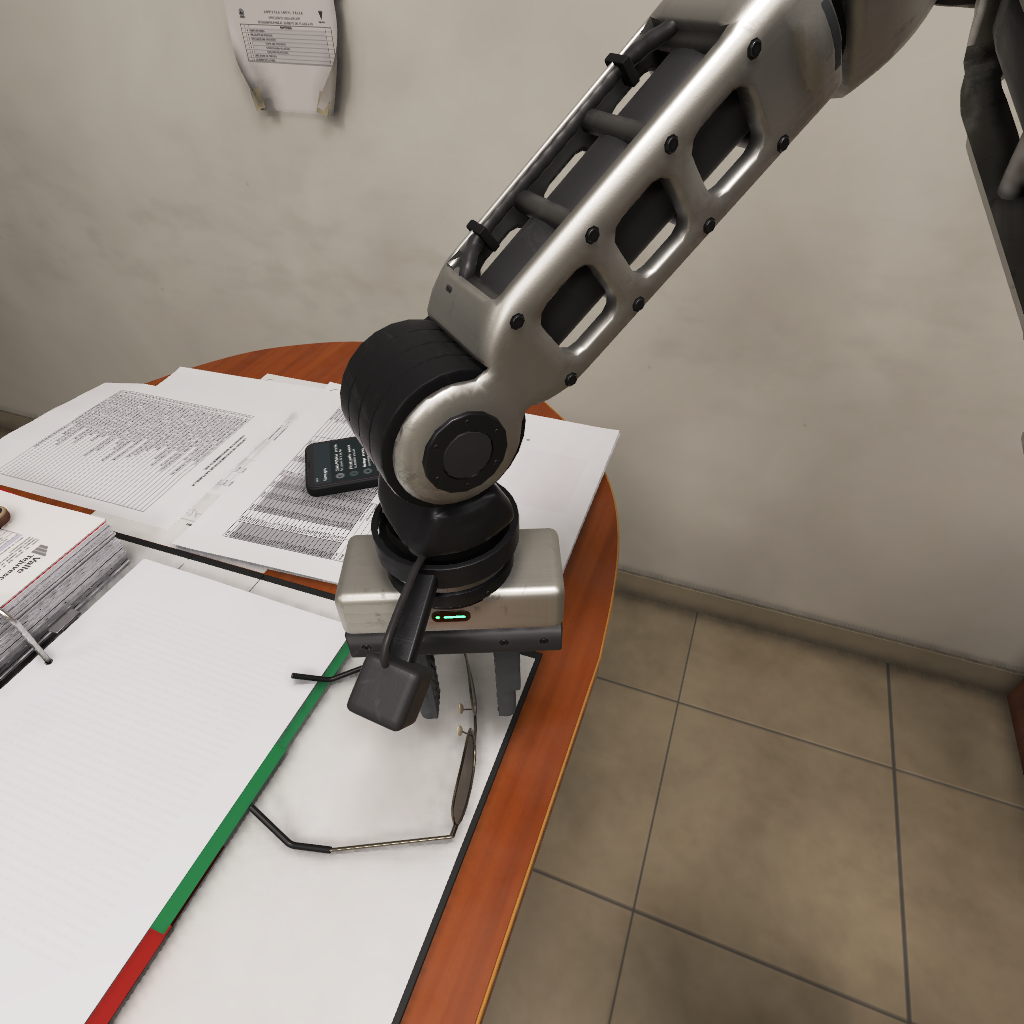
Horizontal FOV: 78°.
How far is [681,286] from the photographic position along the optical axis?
1019 millimetres

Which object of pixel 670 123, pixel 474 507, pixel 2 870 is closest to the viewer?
pixel 670 123

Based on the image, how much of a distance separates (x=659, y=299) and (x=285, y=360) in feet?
1.964

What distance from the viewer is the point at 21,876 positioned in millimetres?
369

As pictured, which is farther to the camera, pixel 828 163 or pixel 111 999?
pixel 828 163

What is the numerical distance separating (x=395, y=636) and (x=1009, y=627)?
4.504 ft

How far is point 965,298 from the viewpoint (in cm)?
88.8

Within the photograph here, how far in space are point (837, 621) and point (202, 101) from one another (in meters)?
1.575

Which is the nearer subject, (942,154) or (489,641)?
(489,641)

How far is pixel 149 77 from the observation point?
3.690ft

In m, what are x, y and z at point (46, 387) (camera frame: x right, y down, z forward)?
(-1.373, -0.367, 1.873)

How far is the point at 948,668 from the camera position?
1.303m

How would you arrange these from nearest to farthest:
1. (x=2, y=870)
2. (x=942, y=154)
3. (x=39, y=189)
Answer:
1. (x=2, y=870)
2. (x=942, y=154)
3. (x=39, y=189)

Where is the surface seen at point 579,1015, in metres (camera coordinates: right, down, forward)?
(0.098, 0.731, 0.921)

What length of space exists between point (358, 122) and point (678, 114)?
1021 mm

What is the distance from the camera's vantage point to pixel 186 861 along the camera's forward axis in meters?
0.375

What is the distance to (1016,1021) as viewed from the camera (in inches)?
35.68

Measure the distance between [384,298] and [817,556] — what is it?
99.2 centimetres

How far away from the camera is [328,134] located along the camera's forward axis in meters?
1.072

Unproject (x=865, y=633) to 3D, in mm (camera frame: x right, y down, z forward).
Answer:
(740, 254, 1328)

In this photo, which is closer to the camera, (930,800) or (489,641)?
(489,641)

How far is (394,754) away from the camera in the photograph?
1.412ft

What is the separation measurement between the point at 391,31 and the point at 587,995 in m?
1.454
